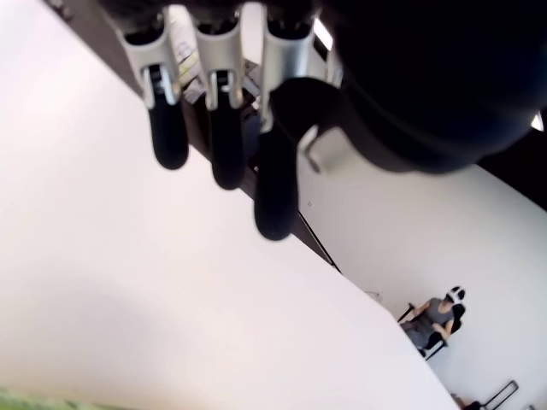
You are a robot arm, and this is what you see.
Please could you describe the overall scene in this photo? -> A robotic hand with black fingertips and silver-grey finger segments reaches in from the top, above a broad white surface. The view is tilted, and someone in dark clothing is sitting in the background near a pale wall. A bit of green shows at the bottom left edge.
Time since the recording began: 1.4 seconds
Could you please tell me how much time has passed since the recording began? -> 1.4 seconds
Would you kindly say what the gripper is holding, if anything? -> Nothing visible
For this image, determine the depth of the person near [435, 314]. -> ~272 centimetres.
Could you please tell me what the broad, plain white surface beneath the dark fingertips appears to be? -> A white tabletop
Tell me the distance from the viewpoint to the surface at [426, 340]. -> ~272 centimetres.
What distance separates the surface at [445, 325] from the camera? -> ~274 centimetres.
